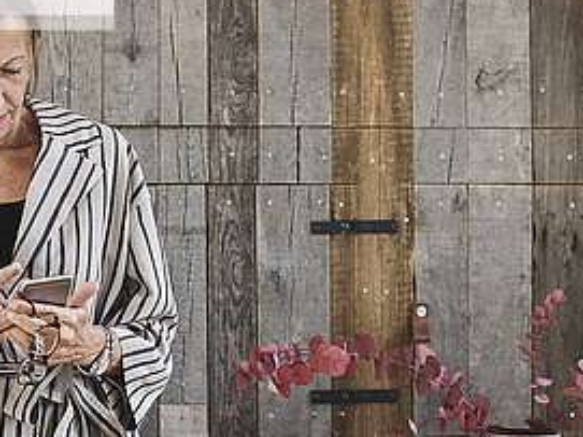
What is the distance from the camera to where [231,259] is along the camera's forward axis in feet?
8.92

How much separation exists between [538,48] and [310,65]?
0.50 metres

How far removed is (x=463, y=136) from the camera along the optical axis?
277 centimetres

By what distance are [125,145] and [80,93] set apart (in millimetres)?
445

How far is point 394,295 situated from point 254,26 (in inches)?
25.6

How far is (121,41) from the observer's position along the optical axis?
107 inches

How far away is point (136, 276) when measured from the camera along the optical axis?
7.25ft

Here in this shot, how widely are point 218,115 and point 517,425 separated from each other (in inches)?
36.6

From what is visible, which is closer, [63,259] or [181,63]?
[63,259]

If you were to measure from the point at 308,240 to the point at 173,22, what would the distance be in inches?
21.5

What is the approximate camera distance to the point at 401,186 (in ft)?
9.02

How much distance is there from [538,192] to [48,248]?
1.16 m

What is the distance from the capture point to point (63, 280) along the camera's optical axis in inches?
79.3

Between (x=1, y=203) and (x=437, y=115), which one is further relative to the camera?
(x=437, y=115)

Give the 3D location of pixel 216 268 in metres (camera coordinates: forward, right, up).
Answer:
(2.72, -0.16, -0.11)

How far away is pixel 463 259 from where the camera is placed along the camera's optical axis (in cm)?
276

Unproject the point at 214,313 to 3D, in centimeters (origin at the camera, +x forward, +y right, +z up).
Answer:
(271, -17, -20)

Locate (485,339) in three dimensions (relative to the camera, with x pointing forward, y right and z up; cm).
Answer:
(276, 42, -26)

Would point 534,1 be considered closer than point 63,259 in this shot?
No

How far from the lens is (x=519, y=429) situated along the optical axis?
2.61 meters

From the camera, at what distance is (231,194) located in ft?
8.94
